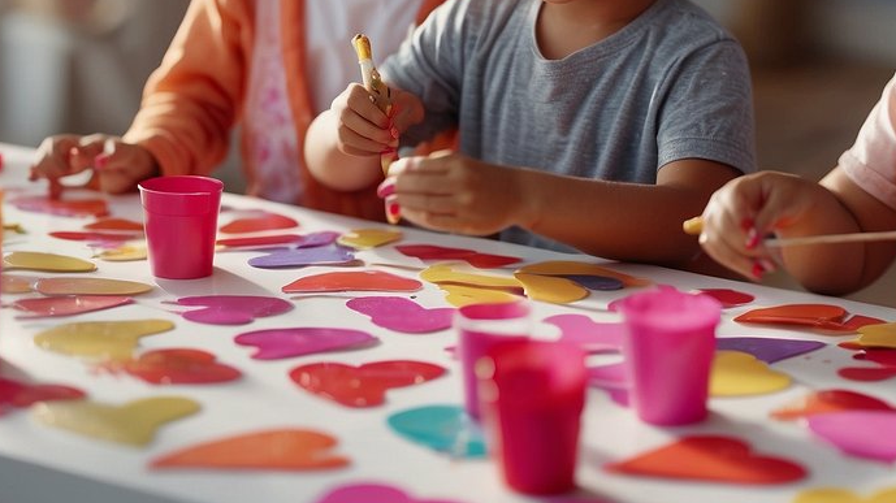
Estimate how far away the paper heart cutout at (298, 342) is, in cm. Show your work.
Edges: (241, 346), (374, 336)
Physical size: about 9.2 cm
Size in pixels = sqrt((374 - 241)^2 + (346 - 336)^2) = 133 px
Focal length: about 1760 px
Distance = focal length * physical size / size in pixels = 1760 * 9.2 / 133 = 121.7 cm
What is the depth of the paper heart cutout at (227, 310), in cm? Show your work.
Edges: (176, 305), (292, 305)
Physical size: about 8.5 cm
Size in pixels = 292 - 176 = 116 px
Distance = focal length * physical size / size in pixels = 1760 * 8.5 / 116 = 129.0 cm
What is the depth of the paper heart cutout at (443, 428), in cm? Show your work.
Edges: (388, 428), (482, 432)
Physical size: about 5.7 cm
Size in pixels = sqrt((482 - 388)^2 + (432 - 428)^2) = 94 px
Distance = focal length * physical size / size in pixels = 1760 * 5.7 / 94 = 106.7 cm
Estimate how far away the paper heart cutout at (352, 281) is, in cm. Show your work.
Edges: (284, 285), (422, 284)
Physical size: about 10.6 cm
Size in pixels = sqrt((422 - 284)^2 + (285 - 284)^2) = 138 px
Distance = focal length * physical size / size in pixels = 1760 * 10.6 / 138 = 135.2 cm
